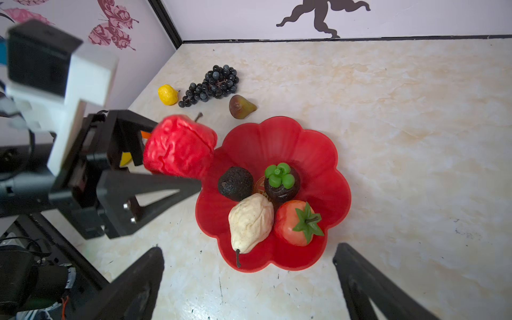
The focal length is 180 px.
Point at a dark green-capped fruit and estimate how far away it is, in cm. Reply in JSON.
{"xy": [281, 181], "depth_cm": 28.8}
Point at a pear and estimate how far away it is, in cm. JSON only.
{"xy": [251, 221], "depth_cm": 26.0}
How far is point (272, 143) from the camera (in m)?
0.372
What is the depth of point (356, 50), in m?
0.464
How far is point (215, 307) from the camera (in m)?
0.279
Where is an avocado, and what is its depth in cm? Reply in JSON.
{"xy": [235, 183], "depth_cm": 29.3}
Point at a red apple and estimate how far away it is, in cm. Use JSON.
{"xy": [180, 143], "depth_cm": 17.0}
